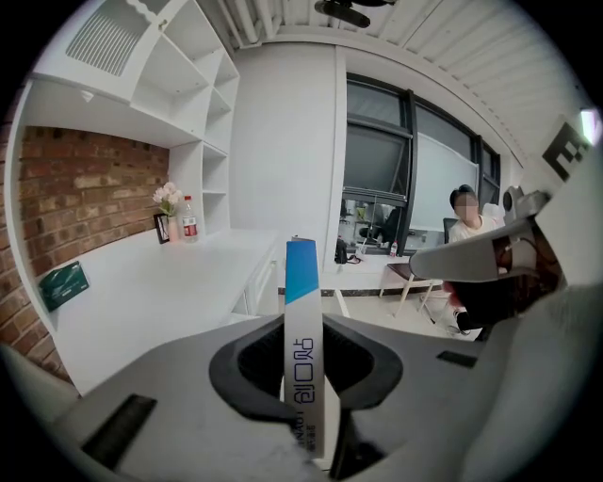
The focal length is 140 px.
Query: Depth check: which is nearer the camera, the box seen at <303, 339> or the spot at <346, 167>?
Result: the box seen at <303, 339>
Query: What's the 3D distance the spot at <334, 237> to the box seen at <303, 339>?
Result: 127.0 cm
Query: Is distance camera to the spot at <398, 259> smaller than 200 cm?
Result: yes
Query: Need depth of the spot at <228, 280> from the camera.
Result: 35.0 cm
